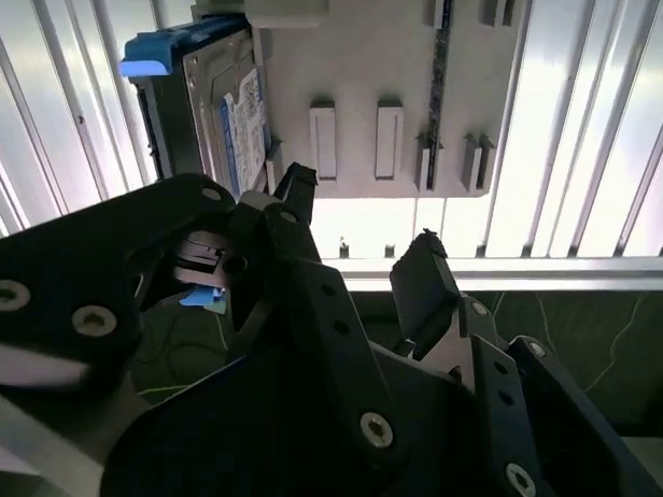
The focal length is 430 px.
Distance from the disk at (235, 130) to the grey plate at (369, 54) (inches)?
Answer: About 4.8 in
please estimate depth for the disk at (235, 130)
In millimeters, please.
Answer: About 216 mm
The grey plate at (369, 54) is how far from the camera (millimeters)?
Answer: About 283 mm
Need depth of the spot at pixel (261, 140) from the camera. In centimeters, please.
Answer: About 28.1 cm
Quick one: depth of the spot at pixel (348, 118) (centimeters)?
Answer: About 30.6 cm
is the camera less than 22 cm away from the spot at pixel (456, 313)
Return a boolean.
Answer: True
